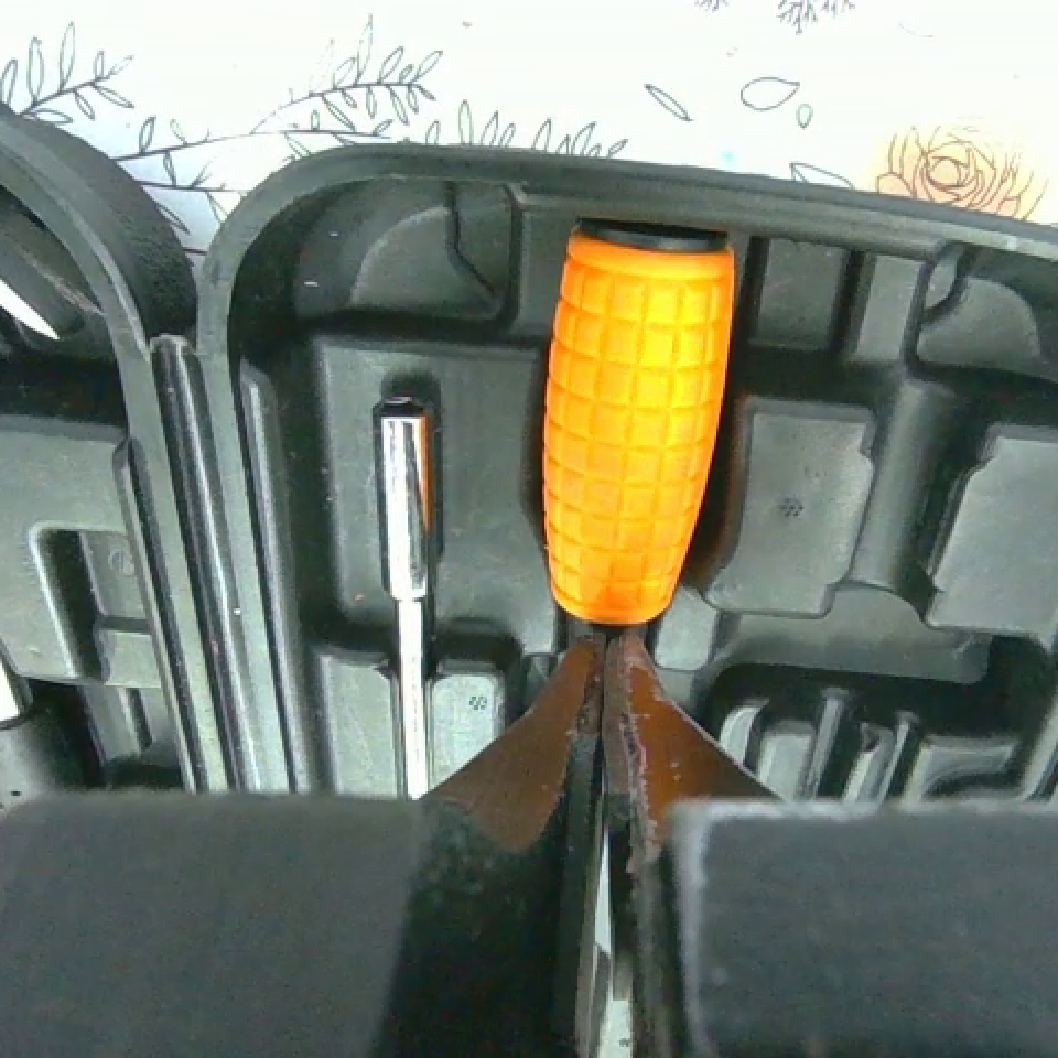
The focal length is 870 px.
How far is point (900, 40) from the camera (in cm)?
12.6
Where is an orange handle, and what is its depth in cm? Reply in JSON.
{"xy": [638, 358], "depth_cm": 12.7}
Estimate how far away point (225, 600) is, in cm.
15.7
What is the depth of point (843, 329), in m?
0.147
